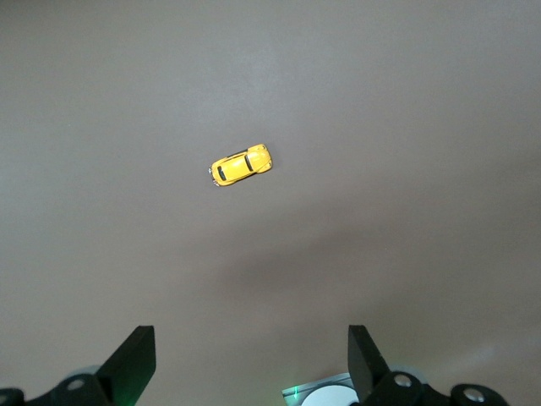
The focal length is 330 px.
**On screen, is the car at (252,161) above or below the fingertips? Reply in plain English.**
The car at (252,161) appears above the fingertips in the picture.

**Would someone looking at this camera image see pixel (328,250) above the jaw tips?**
Yes.

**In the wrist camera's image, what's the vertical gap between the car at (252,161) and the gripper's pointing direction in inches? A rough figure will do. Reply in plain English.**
Relative to where the jaws point in the wrist view, the car at (252,161) is 4 inches up.

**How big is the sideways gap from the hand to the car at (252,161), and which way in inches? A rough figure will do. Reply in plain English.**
The horizontal offset in the image from the tool tip to the car at (252,161) is 1 inch left.

